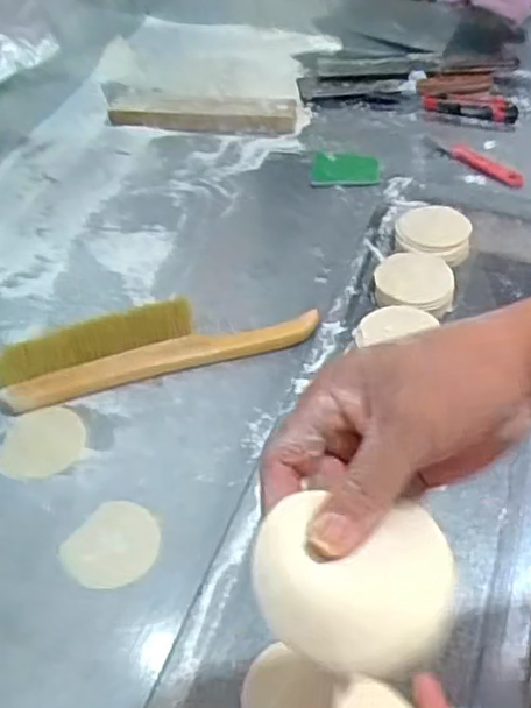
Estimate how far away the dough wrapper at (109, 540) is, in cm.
66.2
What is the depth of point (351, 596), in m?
0.30
